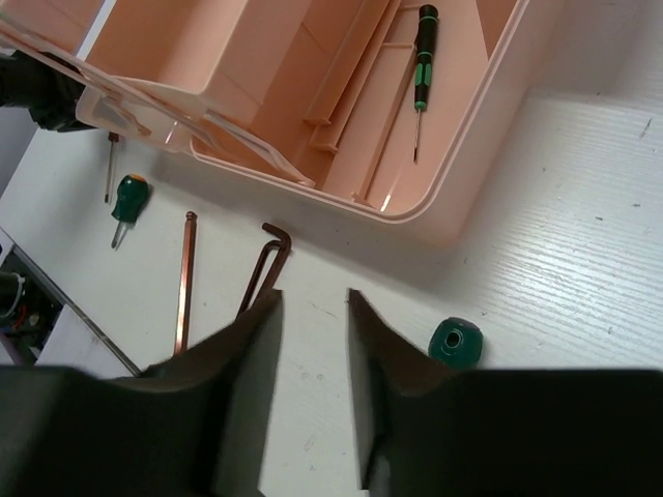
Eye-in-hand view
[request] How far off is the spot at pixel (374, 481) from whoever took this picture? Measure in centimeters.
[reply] That's 7.5 centimeters.
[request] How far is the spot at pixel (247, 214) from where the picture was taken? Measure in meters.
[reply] Maybe 0.427 meters.
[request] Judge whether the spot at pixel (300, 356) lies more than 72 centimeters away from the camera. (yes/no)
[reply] no
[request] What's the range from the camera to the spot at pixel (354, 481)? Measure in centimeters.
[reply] Somewhere near 29.8 centimeters.
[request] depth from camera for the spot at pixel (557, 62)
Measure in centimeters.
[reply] Roughly 31.1 centimeters from the viewpoint.
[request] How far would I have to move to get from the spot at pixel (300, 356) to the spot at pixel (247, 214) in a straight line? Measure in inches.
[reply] Approximately 6.4 inches.
